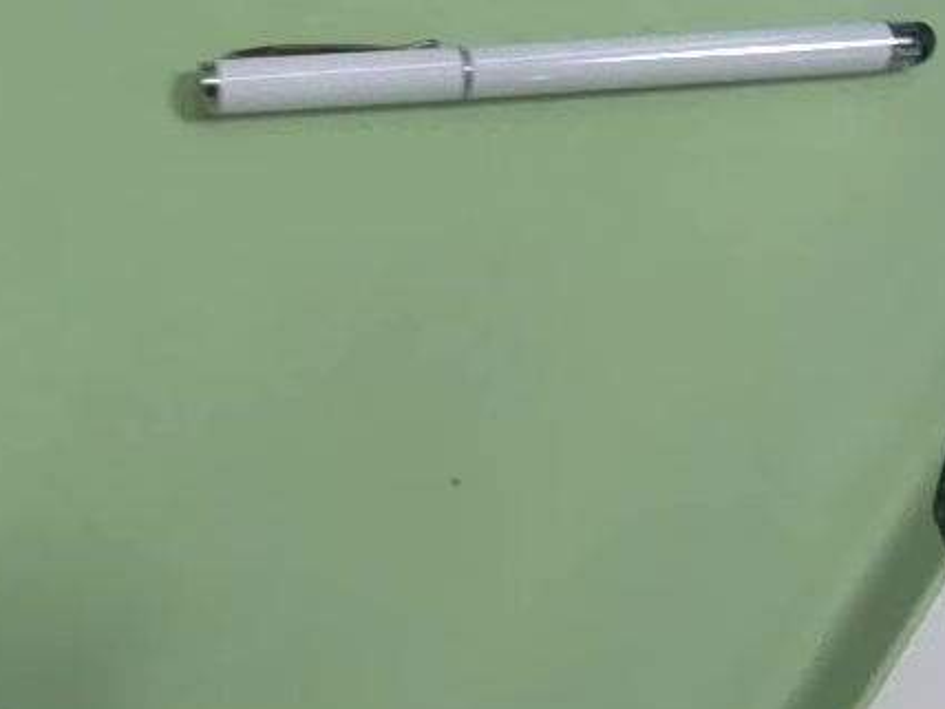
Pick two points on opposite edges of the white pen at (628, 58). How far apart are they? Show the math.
Actual size ~ 13.9 cm
Edges: (197, 84), (935, 40)
Apparent size = sqrt((935 - 197)**2 + (84 - 40)**2) = 739 px
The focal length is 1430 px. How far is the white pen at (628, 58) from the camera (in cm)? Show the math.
Depth = focal length * actual size / apparent size = 1430 * 13.9 / 739 = 26.9 cm
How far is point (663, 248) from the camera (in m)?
0.27
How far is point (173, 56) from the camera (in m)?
0.25
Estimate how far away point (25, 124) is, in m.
0.25
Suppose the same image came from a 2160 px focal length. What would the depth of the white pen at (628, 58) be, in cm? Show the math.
Depth = focal length * actual size / apparent size = 2160 * 13.9 / 739 = 40.6 cm
